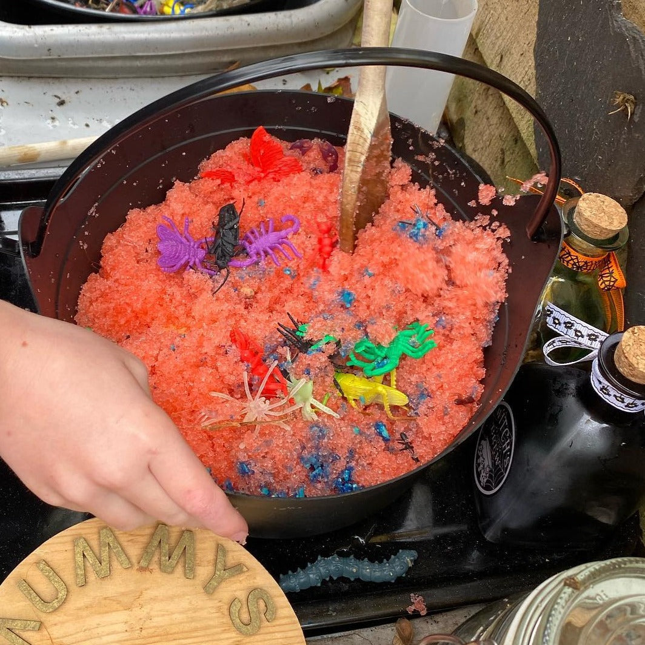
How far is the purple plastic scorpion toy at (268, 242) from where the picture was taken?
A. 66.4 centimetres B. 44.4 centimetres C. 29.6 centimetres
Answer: B.
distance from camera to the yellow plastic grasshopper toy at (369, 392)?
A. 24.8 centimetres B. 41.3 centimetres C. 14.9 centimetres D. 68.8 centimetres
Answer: B.
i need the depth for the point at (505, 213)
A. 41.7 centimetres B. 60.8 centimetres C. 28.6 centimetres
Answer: A.
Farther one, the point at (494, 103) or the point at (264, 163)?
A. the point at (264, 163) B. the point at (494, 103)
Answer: B.
